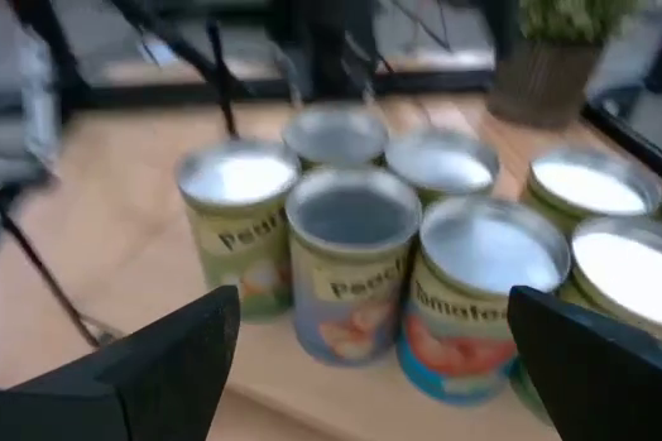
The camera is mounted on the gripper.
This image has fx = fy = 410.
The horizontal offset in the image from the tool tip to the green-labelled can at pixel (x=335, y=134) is 0.015m left.
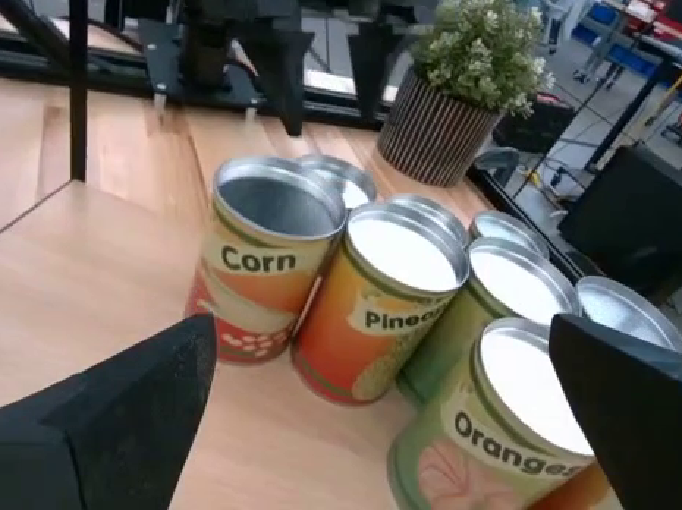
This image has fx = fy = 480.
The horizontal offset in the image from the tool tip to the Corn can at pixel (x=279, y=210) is 0.043m left.
